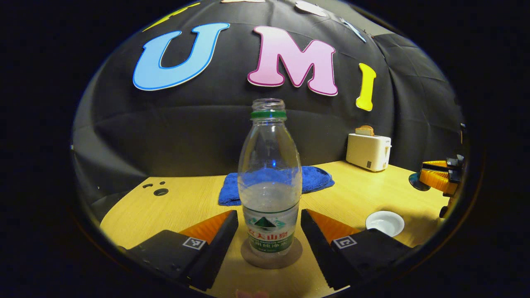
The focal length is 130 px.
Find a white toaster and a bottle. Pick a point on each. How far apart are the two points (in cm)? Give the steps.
White toaster: pixel (369, 148), depth: about 45.3 cm
Bottle: pixel (269, 169), depth: about 9.8 cm
Gap in the image plane: about 43.1 cm
Depth gap = 45.3 - 9.8 = 35.5 cm
Distance = sqrt(gap in the image plane^2 + depth gap^2) = sqrt(43.1^2 + 35.5^2) = 55.8 cm
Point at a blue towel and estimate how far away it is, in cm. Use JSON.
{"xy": [317, 180], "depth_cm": 36.3}
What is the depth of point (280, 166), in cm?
9.9
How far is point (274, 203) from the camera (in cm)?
10.1
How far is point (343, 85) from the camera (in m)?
0.44
